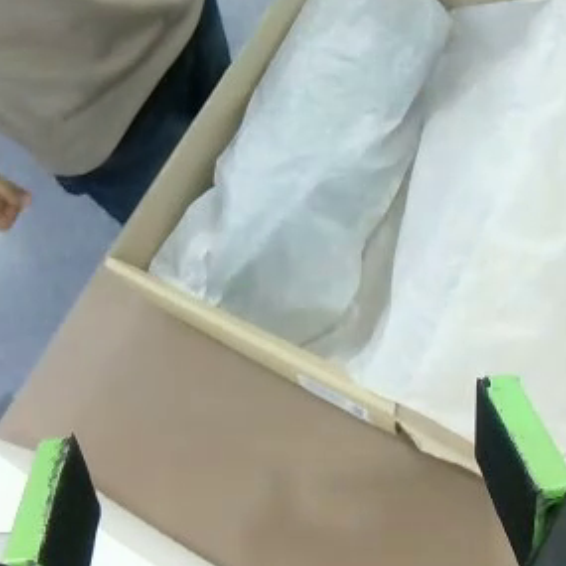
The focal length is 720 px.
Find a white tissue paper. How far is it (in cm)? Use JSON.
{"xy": [269, 245], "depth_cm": 48.3}
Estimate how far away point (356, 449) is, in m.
0.49
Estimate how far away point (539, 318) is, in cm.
41.6
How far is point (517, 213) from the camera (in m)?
0.42
